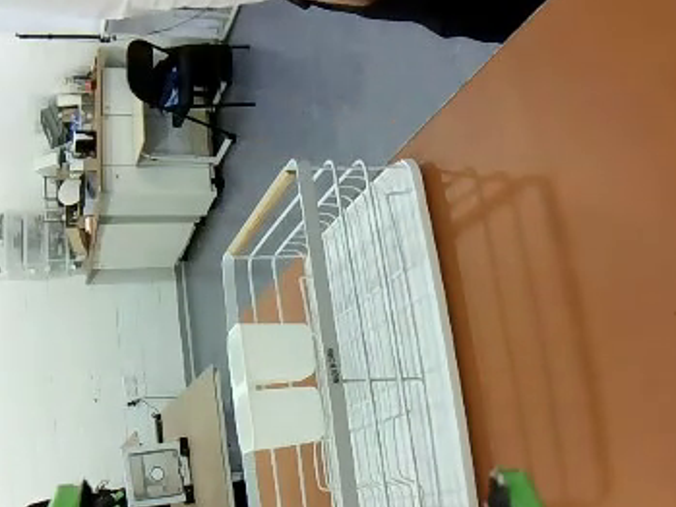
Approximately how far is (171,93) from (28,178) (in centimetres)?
186.5

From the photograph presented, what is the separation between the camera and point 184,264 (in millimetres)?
5395

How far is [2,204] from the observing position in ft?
16.146

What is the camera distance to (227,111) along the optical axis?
4639mm

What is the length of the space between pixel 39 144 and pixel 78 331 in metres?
1.521

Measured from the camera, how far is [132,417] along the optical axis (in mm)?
4823

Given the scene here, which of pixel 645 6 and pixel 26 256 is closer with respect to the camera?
pixel 645 6

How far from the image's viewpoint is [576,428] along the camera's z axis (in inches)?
20.42

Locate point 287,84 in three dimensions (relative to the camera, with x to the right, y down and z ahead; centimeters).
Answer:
(-25.8, -89.4, 361.0)

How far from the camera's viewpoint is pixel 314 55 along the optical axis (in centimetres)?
326.1

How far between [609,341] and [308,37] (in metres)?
3.072

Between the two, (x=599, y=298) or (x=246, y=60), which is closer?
(x=599, y=298)

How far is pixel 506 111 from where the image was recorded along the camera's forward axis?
60.7 cm

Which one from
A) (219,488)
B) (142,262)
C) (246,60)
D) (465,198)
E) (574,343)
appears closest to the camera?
(574,343)

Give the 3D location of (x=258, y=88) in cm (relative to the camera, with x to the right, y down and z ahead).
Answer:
(-46.0, -98.4, 405.5)

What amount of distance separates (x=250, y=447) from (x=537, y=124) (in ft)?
1.627

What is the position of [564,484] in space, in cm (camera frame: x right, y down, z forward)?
(18.6, 18.4, 52.7)

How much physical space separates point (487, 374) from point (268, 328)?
1.061ft

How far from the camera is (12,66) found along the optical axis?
444.0 centimetres

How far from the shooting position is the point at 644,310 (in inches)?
18.17

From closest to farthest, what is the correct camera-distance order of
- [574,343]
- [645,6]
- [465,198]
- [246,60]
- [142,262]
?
[645,6] → [574,343] → [465,198] → [246,60] → [142,262]

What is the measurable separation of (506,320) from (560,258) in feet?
0.296
